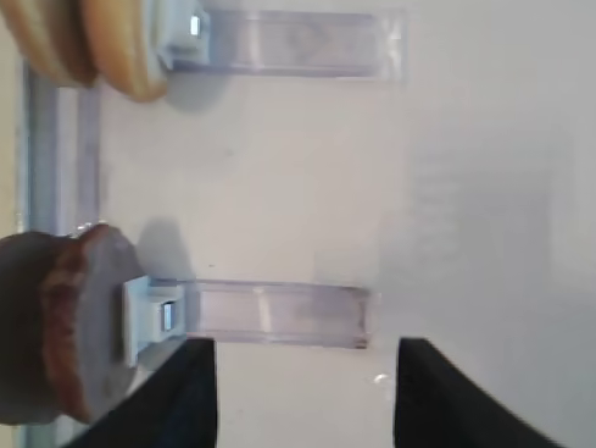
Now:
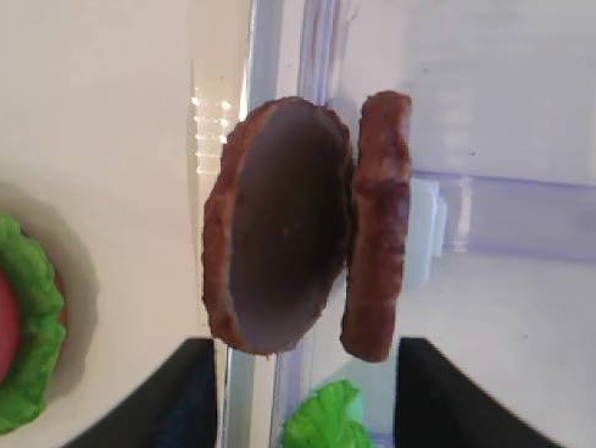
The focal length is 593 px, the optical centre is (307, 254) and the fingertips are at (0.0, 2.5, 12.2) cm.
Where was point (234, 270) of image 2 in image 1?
out of view
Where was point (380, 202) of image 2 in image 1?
[54, 300]
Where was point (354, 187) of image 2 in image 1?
[40, 291]
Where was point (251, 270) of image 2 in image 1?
out of view
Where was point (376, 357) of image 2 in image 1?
[83, 418]
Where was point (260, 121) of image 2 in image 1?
out of view
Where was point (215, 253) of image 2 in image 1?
out of view
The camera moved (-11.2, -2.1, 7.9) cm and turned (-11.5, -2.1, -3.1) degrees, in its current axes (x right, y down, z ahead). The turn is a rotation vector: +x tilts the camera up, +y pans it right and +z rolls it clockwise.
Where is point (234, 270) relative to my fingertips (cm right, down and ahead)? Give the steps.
Same point in image 1: out of view, so can't triangulate
Depth by eye ≈ 18.1 cm
Right of the camera = (x - centre x) × depth / focal length = (234 - 307) × 18.1 / 593 = -2.2 cm
Down from the camera = (y - centre y) × depth / focal length = (270 - 254) × 18.1 / 593 = 0.5 cm
Offset = (right, down, depth) - fingertips = (-2.2, 0.5, 18.1) - (0.0, 2.5, 12.2) = (-2.2, -2.0, 5.9) cm
Between the fingers? no
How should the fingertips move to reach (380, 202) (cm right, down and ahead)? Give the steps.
Same point in image 1: (54, 300)
Lens distortion: small
Without the rotation = (54, 300) rotated by (11.5, 2.1, 3.1) degrees = (79, 168)
Shift in x = 79 - 380 = -301 px
Pixels from centre = 79 - 307 = -228 px
Depth = (focal length × move right - pixels from centre × move ahead) / shift = (593 × (-11.2) - (-228) × 7.9) / (-301) = (-6641.6 - (-1801.2)) / (-301) = -4840.4 / (-301) = 16.1 cm
Right of the camera = (x - centre x) × depth / focal length = (380 - 307) × 16.1 / 593 = 2.0 cm
Down from the camera = (y - centre y) × depth / focal length = (202 - 254) × 16.1 / 593 = -1.4 cm
Offset = (right, down, depth) - fingertips = (2.0, -1.4, 16.1) - (0.0, 2.5, 12.2) = (2.0, -3.9, 3.9) cm
Between the fingers? no
